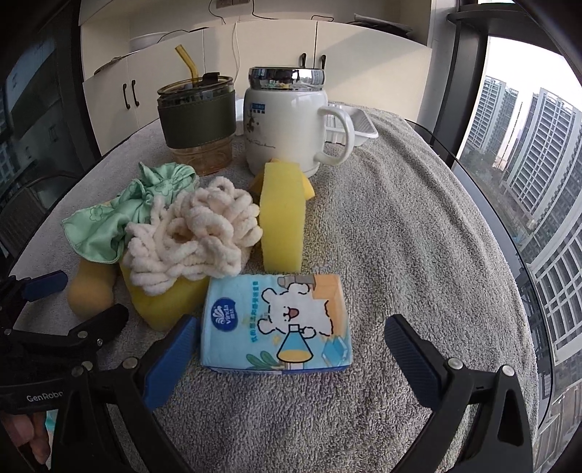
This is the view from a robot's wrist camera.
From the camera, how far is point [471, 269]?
161mm.
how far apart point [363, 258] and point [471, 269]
116mm.
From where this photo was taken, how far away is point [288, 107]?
166mm.
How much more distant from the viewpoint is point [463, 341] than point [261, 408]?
20mm.
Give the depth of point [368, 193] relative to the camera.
224mm.
